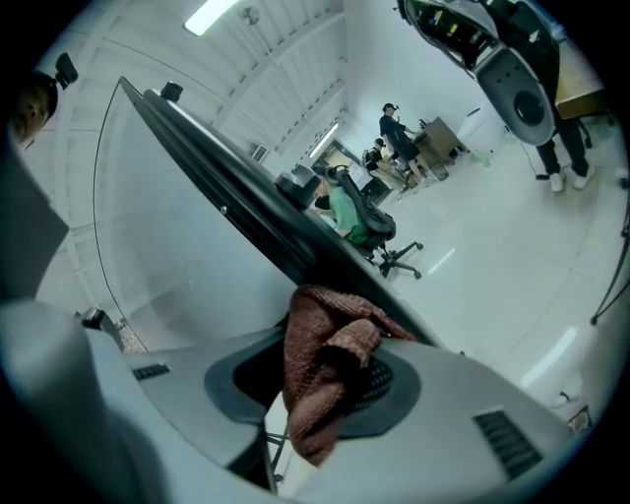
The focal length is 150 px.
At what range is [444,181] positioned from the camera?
1.75 meters

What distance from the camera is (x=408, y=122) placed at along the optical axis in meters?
2.20

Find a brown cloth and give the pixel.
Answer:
(313, 395)

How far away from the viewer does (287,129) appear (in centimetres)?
263.3

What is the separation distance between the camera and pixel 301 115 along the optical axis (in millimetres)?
2540

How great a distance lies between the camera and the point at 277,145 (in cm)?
281.7

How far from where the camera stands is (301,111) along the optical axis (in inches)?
95.75

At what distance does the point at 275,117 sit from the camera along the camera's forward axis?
6.925ft
